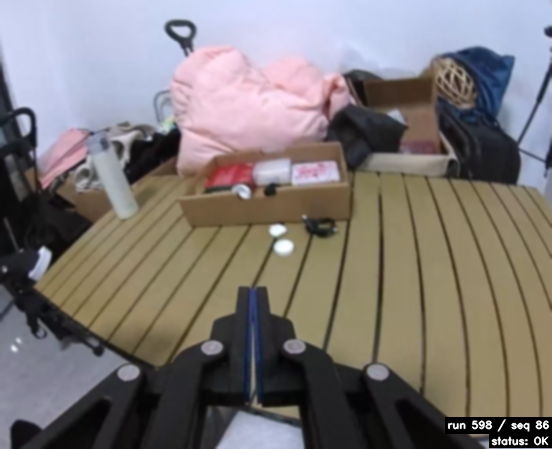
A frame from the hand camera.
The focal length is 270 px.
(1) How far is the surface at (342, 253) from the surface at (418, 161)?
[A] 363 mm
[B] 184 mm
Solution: A
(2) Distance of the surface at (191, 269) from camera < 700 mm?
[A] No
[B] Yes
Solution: B
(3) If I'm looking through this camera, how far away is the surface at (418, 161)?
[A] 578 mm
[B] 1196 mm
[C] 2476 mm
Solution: A
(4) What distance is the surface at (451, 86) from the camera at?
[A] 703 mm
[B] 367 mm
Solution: A
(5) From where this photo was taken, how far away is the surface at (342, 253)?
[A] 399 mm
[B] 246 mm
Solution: A
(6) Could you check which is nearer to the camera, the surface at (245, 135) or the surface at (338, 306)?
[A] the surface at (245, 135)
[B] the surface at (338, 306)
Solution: B
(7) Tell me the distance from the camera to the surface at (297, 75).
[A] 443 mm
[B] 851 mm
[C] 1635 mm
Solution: B
